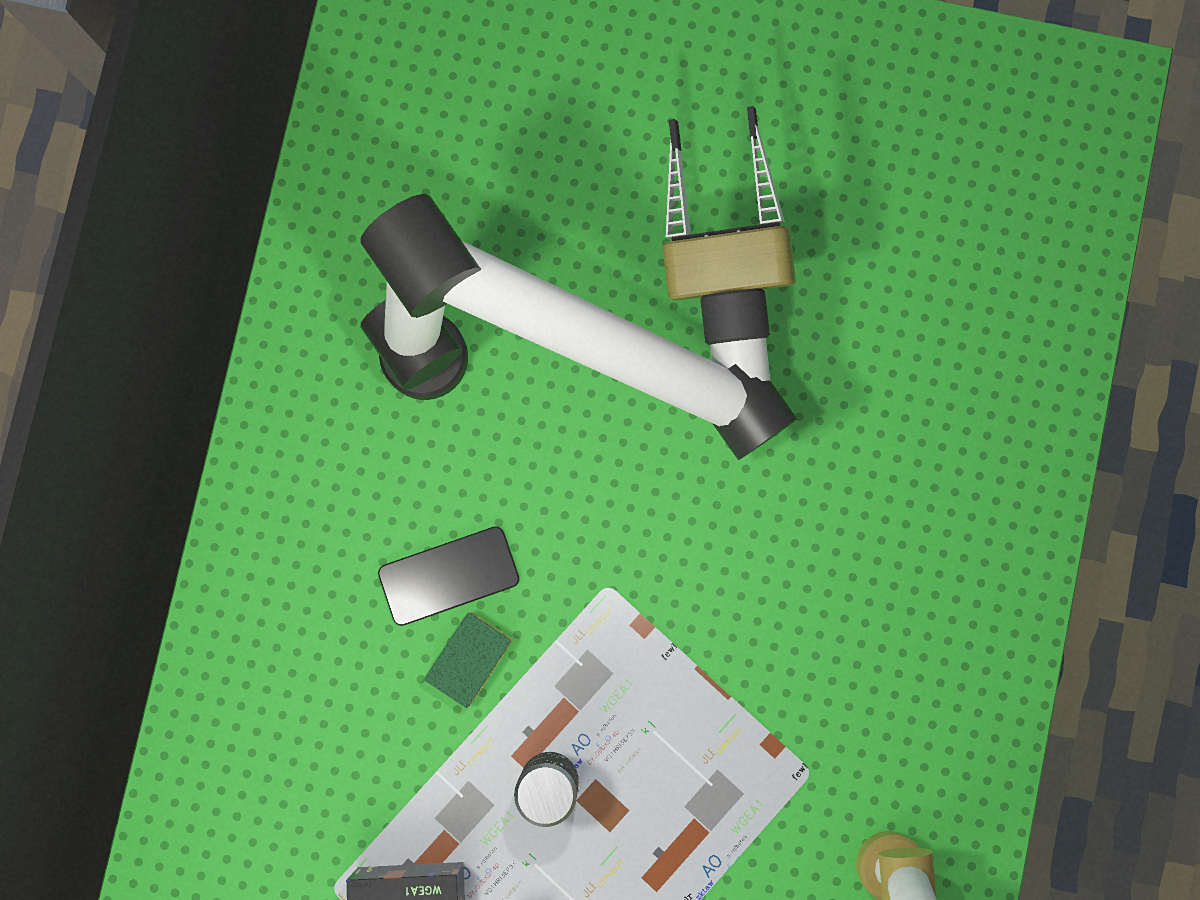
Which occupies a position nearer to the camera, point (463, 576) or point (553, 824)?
point (553, 824)

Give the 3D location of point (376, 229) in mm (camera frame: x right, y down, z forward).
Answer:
(-198, -195, 1279)

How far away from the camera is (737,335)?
148.3cm

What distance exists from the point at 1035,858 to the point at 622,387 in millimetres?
1209

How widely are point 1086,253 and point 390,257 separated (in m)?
0.869

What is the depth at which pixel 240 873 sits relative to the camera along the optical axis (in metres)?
1.631

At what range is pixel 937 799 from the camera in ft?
5.369

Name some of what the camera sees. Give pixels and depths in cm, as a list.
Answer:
- phone (448, 576): 165.5 cm
- can (547, 789): 151.8 cm

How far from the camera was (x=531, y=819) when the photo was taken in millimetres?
1515

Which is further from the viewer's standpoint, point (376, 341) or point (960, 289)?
point (960, 289)

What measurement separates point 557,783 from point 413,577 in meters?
0.299

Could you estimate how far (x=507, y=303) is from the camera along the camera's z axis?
4.364ft

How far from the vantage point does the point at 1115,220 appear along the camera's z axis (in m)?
1.704

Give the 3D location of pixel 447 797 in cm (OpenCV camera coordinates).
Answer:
(-17.3, 39.4, 163.7)

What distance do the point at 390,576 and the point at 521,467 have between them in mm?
195

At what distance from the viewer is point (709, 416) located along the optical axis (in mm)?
1481

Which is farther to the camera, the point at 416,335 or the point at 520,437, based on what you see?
the point at 520,437

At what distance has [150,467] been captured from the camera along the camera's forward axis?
71.11 inches
